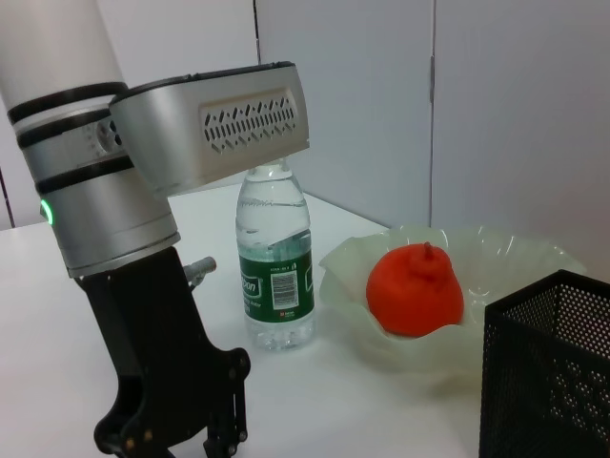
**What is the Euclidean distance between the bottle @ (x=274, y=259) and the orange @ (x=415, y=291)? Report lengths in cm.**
Approximately 11.8 cm

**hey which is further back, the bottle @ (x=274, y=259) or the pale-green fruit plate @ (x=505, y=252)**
The pale-green fruit plate

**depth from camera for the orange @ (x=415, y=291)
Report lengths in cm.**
Approximately 47.0 cm

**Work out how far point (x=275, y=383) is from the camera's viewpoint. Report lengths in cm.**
Approximately 44.1 cm

